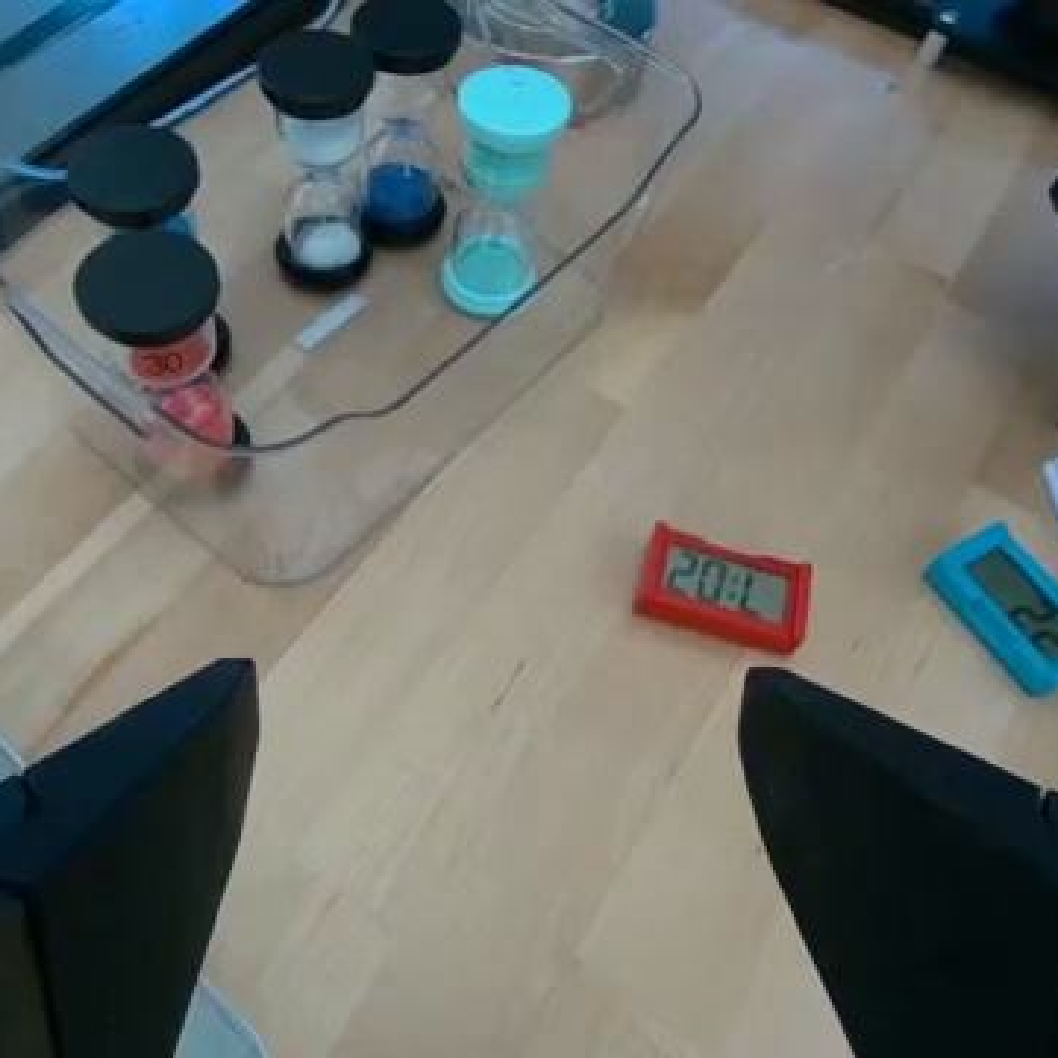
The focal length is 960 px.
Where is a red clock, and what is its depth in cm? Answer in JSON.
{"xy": [727, 592], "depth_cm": 36.4}
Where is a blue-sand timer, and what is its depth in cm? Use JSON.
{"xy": [509, 101], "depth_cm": 36.6}
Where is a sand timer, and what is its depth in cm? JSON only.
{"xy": [407, 171], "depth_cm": 44.8}
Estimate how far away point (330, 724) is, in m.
0.34
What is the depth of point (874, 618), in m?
0.37
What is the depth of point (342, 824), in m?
0.33
